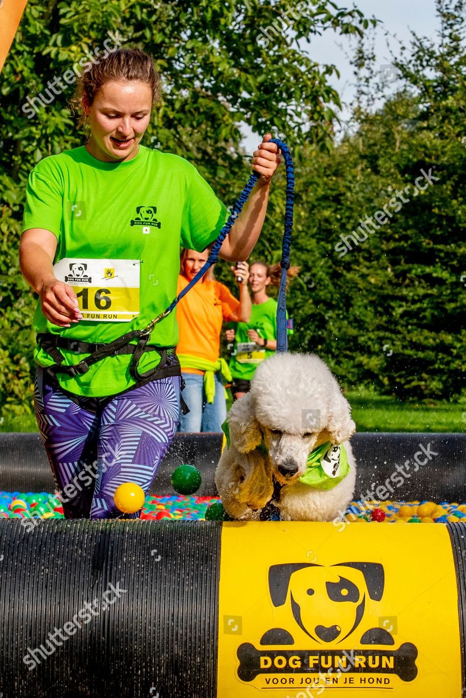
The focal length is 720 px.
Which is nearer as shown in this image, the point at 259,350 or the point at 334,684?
the point at 334,684

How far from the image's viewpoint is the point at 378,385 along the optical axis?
13.8 m

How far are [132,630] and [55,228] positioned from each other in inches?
56.2

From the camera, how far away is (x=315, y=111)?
8836mm

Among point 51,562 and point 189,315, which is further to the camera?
point 189,315

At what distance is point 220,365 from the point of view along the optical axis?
258 inches

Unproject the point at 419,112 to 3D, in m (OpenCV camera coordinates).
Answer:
(5.49, -6.96, 21.27)

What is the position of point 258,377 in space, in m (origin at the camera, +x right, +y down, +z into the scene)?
(0.09, 0.10, 2.60)

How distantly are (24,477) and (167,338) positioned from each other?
3153mm

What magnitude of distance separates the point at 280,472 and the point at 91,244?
3.56 feet

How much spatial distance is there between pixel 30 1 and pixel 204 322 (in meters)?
3.96

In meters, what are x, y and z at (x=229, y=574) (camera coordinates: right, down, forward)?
(-0.01, 0.73, 2.35)

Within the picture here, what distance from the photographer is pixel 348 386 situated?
45.2 ft

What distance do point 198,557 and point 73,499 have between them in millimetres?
707

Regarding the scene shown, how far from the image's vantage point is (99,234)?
267cm

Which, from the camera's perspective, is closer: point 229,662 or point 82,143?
point 229,662

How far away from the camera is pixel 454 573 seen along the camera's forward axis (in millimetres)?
2352

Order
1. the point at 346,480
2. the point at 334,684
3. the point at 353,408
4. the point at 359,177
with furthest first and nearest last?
the point at 359,177, the point at 353,408, the point at 346,480, the point at 334,684

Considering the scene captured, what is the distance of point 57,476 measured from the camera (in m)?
2.82

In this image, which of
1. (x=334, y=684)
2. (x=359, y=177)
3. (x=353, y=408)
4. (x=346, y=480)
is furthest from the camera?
(x=359, y=177)

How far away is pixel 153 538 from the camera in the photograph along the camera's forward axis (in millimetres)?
2424

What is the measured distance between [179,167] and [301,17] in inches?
250

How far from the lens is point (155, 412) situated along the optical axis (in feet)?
8.87
